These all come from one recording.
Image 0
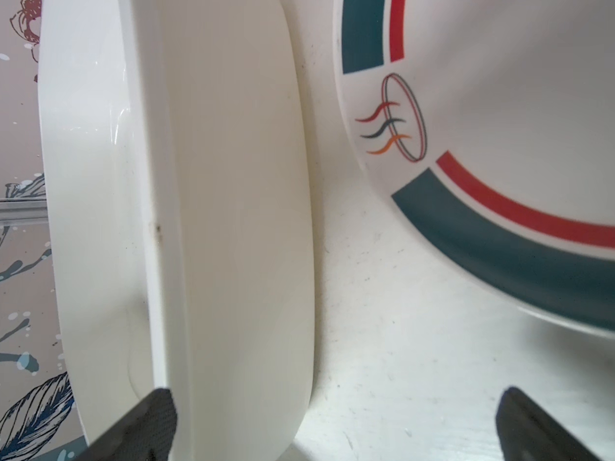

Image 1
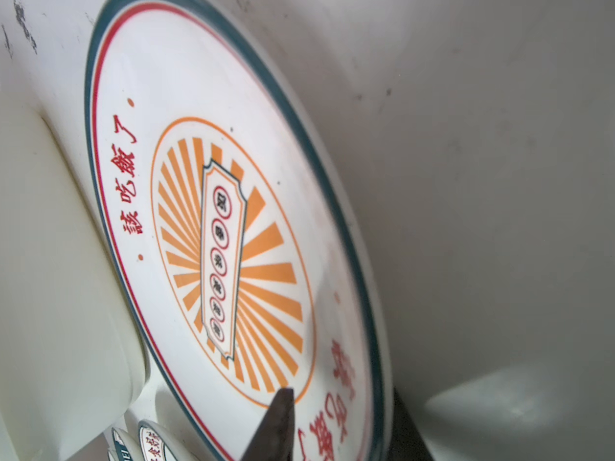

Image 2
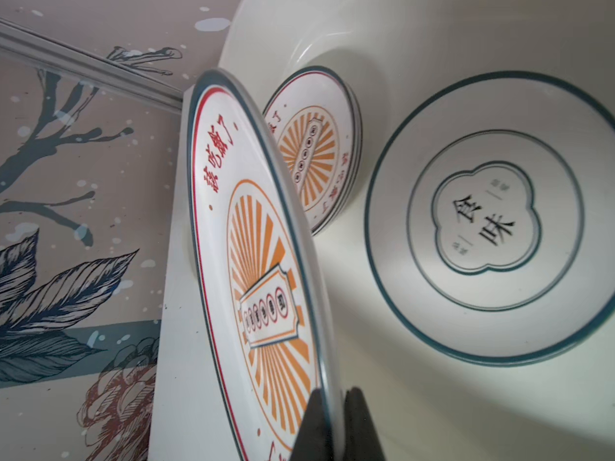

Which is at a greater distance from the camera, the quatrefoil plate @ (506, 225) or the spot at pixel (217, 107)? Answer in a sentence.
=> The quatrefoil plate @ (506, 225) is more distant.
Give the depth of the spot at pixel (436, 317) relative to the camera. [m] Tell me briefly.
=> Somewhere near 0.23m.
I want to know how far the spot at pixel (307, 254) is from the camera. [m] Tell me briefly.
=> About 0.08m from the camera.
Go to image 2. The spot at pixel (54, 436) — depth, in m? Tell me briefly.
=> 0.65m or so.
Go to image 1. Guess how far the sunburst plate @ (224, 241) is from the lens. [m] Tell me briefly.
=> 0.13m or so.
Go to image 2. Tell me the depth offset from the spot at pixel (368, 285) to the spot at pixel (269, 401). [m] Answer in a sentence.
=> That's about -0.14m.
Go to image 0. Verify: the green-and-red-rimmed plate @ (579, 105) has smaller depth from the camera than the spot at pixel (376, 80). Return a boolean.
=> True
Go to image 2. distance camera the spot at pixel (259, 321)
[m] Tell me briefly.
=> About 0.17m from the camera.
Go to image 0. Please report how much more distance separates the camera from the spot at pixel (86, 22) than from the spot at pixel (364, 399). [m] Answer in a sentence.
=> Depth difference is 0.12m.
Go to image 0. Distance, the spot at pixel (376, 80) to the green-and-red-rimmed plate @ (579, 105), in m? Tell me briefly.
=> Close to 0.07m.
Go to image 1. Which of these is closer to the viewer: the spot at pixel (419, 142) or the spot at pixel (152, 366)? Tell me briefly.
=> the spot at pixel (419, 142)
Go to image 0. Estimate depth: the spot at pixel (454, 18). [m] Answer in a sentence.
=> It's roughly 0.11m from the lens.
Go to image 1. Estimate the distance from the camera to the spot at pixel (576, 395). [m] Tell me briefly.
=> About 0.06m from the camera.
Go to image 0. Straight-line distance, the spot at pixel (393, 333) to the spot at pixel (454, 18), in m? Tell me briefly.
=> approx 0.12m
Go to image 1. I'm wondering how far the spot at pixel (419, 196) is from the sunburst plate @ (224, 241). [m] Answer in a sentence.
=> I'd say 0.09m.
